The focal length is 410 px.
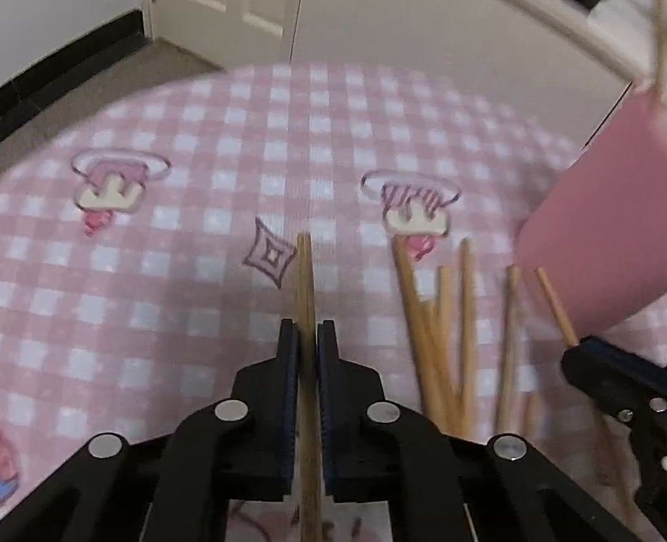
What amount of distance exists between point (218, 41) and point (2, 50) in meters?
0.766

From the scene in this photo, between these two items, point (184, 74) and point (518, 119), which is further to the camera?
point (184, 74)

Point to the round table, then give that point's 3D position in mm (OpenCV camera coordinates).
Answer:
(186, 194), at (-69, -35, 182)

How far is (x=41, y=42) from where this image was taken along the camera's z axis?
965mm

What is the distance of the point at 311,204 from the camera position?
0.632 ft

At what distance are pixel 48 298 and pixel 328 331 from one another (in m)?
0.122

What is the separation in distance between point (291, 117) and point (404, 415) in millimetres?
185

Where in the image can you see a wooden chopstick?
[305,280]

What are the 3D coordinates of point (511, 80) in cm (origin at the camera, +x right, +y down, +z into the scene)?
(18.8, -19.1, 36.1)

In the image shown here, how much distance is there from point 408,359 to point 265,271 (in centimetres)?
7.0

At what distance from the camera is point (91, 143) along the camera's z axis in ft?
0.606

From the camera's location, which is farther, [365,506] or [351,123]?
[351,123]

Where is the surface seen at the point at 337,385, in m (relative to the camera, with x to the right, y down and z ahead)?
(0.001, 0.026, 0.091)

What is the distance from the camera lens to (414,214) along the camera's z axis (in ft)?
0.664

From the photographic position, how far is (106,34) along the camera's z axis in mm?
1177

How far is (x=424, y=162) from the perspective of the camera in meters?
0.221

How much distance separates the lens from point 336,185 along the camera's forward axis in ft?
0.660

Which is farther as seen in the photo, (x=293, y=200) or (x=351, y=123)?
(x=351, y=123)

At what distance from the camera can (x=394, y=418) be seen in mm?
79
